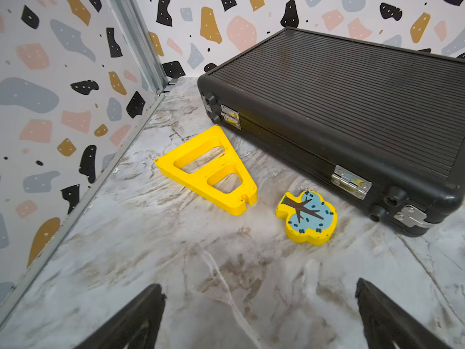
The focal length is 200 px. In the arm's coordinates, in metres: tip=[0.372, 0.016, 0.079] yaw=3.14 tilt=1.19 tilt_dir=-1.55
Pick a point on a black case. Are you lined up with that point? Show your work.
Black case: at (382, 110)
Where the gripper would land, going straight down: (266, 319)
Error right in the picture ≈ 0.122 m
Error up in the picture ≈ 0.151 m
Picture right, in the arm's axes = (cos(yaw), sin(yaw)) = (cos(3.14), sin(3.14)) = (-1.000, 0.002)
Picture up, in the arm's axes = (-sin(yaw), cos(yaw)) = (-0.002, -1.000)
Move = error right × picture right + error up × picture up = 0.122 × (-1.000, 0.002) + 0.151 × (-0.002, -1.000) = (-0.122, -0.151) m
Goal = tip + move = (0.372, 0.016) + (-0.122, -0.151) = (0.250, -0.135) m
Length of the move = √((-0.122)² + (-0.151)²) = 0.194 m
Lined up (within 0.02 m)? 0.194 ≥ 0.02, so no
